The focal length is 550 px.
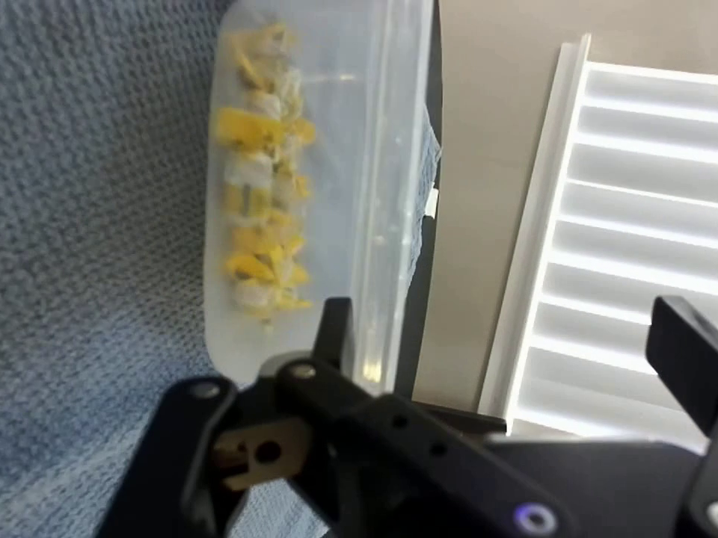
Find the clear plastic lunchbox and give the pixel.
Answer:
(332, 187)

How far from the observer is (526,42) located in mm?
992

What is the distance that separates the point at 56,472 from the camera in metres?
0.184

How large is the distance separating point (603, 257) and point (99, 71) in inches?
36.01

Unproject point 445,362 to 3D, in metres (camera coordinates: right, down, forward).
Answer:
(0.158, 0.171, 0.990)

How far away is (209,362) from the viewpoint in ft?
0.817

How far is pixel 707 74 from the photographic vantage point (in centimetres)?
92.1

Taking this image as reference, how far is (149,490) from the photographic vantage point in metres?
0.086

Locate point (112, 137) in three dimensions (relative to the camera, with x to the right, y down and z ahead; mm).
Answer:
(-76, -41, 176)

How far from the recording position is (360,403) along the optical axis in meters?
0.098

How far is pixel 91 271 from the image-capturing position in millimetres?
180

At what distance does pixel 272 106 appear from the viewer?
0.755 feet

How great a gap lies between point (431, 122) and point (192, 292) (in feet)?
1.187

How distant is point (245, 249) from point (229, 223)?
1.3 cm

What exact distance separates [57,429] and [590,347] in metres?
0.894

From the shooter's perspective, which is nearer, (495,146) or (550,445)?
(550,445)

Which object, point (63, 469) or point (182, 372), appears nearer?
point (63, 469)
